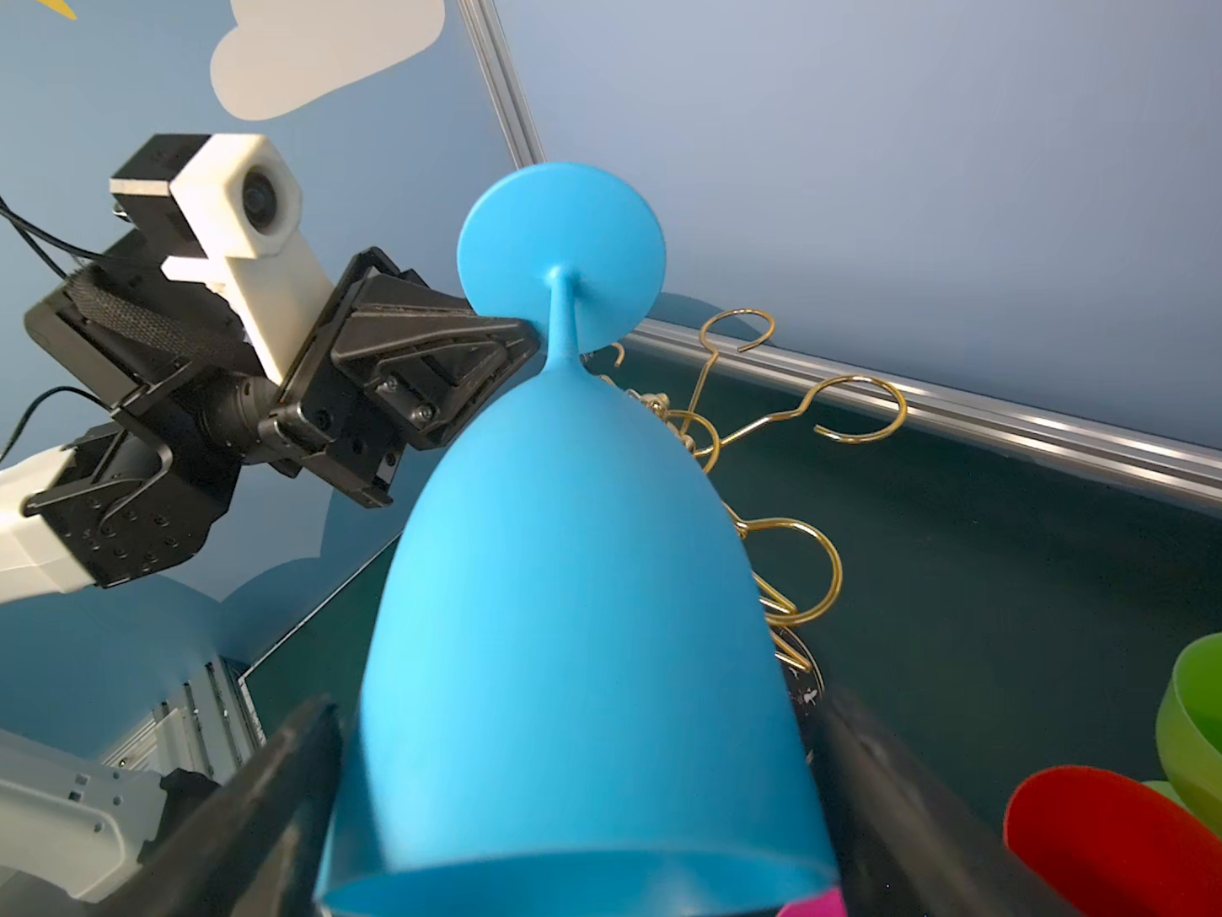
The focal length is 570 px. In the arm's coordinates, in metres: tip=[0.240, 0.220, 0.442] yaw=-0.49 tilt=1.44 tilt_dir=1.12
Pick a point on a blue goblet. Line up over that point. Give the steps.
Blue goblet: at (573, 633)
Going straight down, the gripper lands at: (558, 720)
Offset right in the image ≈ 0.010 m
Offset up in the image ≈ -0.005 m (measured parallel to the ground, though from here the point appears above the landing spot)
Image right, in the arm's axes = (cos(yaw), sin(yaw)) = (cos(-0.49), sin(-0.49)) = (0.882, -0.471)
Image up, in the arm's axes = (-sin(yaw), cos(yaw)) = (0.471, 0.882)
Move = offset right × image right + offset up × image up = 0.010 × (0.882, -0.471) + (-0.005) × (0.471, 0.882) = (0.006, -0.009) m
New position = tip + move = (0.240, 0.220) + (0.006, -0.009) = (0.246, 0.211) m
Distance to move = √(0.006² + (-0.009)²) = 0.011 m
Lined up before moving (within 0.02 m)? 0.011 < 0.02, so yes
